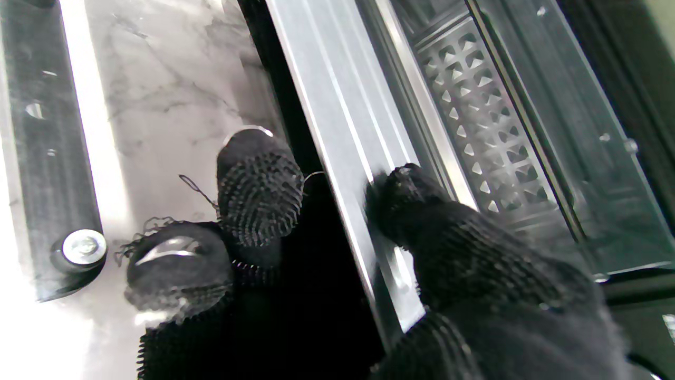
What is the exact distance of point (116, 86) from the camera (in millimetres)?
139

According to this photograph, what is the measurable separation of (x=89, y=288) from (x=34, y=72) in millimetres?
78

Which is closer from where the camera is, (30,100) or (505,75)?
(30,100)

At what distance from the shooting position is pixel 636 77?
0.345 ft

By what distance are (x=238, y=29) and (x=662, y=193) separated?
10.68 inches

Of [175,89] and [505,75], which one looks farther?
[505,75]

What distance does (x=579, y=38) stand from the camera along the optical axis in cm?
11.9

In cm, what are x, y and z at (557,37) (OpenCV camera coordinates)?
(10.7, -7.4, 13.4)

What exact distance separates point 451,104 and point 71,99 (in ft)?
0.999

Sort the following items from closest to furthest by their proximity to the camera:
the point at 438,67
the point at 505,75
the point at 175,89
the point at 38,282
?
the point at 38,282 < the point at 175,89 < the point at 505,75 < the point at 438,67

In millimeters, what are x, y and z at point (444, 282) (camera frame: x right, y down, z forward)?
(27, 21, 68)

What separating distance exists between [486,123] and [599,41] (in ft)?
0.592

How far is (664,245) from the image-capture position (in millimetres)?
113

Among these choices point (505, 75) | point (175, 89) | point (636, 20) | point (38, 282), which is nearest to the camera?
point (38, 282)

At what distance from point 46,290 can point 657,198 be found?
0.212 m

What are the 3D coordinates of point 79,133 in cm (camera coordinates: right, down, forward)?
(-8.8, -2.1, 10.0)

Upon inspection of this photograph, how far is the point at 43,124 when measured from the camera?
9.3 centimetres

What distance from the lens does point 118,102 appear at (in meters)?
0.137

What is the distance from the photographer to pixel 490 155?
0.288 meters

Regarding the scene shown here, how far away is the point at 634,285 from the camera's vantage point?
110 mm

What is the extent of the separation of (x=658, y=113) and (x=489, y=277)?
0.106 meters

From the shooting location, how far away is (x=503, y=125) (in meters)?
0.275
